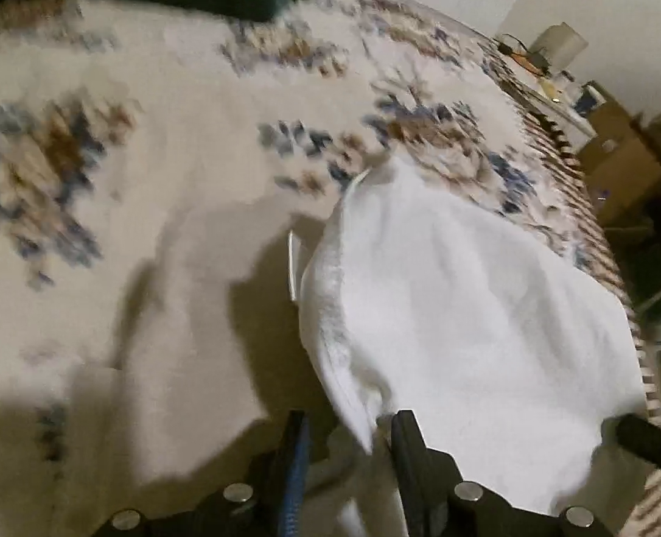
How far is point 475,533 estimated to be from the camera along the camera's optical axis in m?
0.06

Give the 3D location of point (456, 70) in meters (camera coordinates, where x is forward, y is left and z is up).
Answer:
(0.677, -0.252, 0.422)

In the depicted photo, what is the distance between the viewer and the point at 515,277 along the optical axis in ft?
0.51

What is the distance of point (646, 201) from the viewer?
1.21 metres

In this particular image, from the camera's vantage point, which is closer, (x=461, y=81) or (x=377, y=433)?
(x=377, y=433)

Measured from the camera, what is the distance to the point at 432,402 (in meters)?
0.12

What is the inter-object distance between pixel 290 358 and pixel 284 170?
0.25 metres

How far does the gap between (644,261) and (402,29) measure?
1619mm

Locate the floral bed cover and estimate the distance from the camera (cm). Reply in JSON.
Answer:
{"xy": [38, 184], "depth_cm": 23.7}

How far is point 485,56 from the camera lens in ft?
2.79

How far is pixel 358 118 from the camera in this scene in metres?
0.44

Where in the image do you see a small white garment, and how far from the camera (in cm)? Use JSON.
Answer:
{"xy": [464, 324], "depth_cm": 13.9}

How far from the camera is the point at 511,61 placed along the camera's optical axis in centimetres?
100.9

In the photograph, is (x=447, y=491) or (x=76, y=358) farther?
(x=76, y=358)

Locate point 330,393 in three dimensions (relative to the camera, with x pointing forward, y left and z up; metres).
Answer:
(0.102, 0.000, -0.035)

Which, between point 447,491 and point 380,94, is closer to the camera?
point 447,491

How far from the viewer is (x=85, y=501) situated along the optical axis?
6.00 inches

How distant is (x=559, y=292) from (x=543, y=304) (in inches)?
0.49

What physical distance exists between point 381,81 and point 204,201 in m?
0.37
